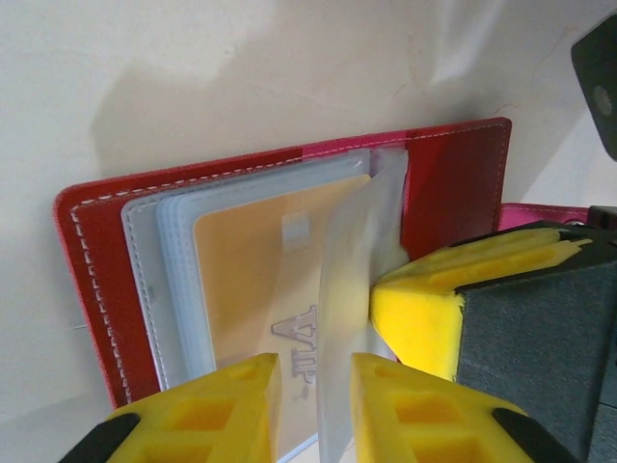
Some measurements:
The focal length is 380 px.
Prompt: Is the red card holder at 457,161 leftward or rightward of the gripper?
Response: Right

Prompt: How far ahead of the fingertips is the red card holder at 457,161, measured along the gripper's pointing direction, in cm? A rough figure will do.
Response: 7 cm

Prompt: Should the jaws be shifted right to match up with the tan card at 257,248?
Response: No

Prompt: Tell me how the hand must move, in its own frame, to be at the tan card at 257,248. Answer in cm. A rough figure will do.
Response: Left 1 cm, up 3 cm, forward 1 cm

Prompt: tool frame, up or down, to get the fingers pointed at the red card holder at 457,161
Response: Up

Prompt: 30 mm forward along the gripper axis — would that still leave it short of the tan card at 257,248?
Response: No

